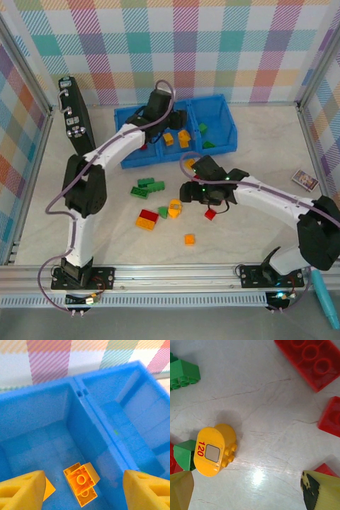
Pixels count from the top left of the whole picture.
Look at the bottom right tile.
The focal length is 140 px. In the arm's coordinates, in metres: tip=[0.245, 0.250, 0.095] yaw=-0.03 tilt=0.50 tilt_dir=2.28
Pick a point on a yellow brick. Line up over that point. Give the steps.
Yellow brick: at (214, 451)
Where the gripper would land: (269, 447)
Gap right in the image ~ -0.058 m
Gap up in the image ~ -0.001 m
Image right, in the arm's axes = (cos(yaw), sin(yaw)) = (cos(-0.03), sin(-0.03)) = (1.000, -0.030)
Image up, in the arm's axes = (-sin(yaw), cos(yaw)) = (0.030, 1.000)
Move = gap right * image right + gap up * image up = -0.058 * (1.000, -0.030) + (-0.001) * (0.030, 1.000) = (-0.058, 0.001) m
New position = tip + move = (0.245, 0.250) + (-0.058, 0.001) = (0.187, 0.251) m
Distance to move = sqrt((-0.058)**2 + 0.001**2) = 0.058 m
Lined up before the move (within 0.02 m)? 0.058 >= 0.02, so no
